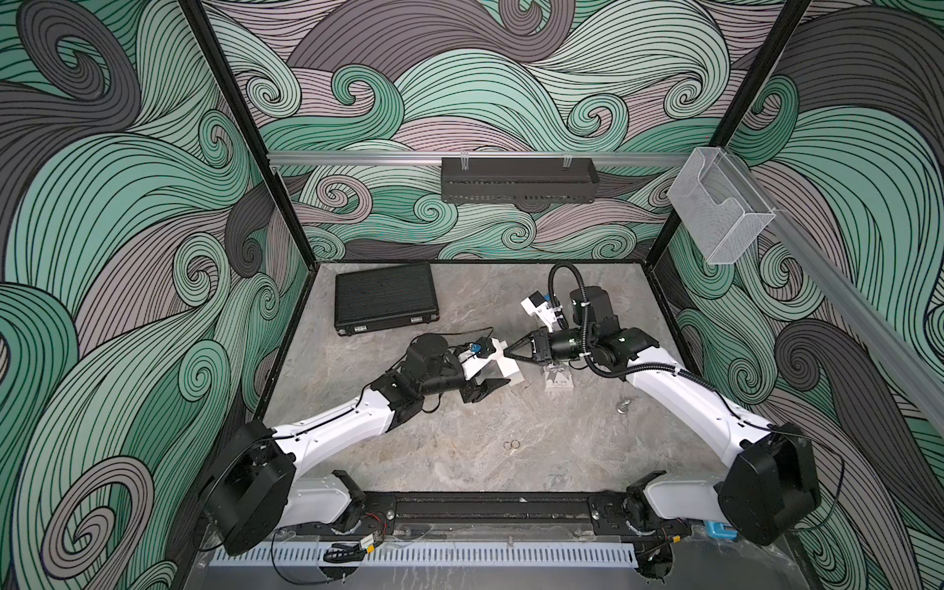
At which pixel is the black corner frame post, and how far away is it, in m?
(280, 191), 1.043 m
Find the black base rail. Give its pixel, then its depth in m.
(472, 513), 0.763 m
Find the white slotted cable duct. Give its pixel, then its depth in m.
(262, 554), 0.708 m
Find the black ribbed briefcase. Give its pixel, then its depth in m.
(376, 299), 1.048 m
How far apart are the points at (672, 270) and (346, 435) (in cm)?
110.4
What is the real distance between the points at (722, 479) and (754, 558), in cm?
38.0
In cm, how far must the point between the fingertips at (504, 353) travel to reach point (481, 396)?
9.9
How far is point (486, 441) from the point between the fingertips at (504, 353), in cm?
25.9
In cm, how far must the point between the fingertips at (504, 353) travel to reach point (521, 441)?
26.3
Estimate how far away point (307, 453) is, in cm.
45.1
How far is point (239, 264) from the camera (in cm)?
89.7
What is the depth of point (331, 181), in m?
1.049
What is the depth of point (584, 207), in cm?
112.6
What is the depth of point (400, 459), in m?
0.828
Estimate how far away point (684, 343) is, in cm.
108.8
